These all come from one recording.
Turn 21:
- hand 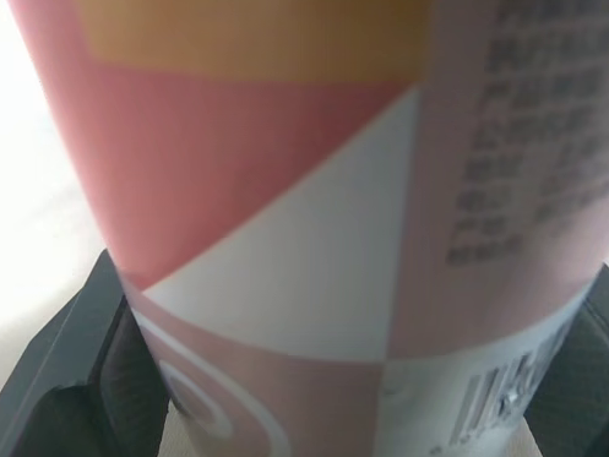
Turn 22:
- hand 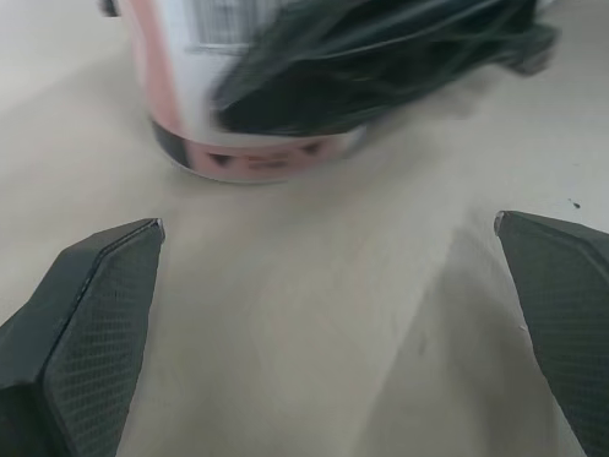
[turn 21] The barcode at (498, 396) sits 58 millimeters from the camera.
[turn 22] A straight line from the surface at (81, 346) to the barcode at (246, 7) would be 64 millimeters long.
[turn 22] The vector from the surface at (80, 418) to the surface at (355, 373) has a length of 50 millimeters.
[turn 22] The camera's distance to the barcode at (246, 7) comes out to 87 millimeters.
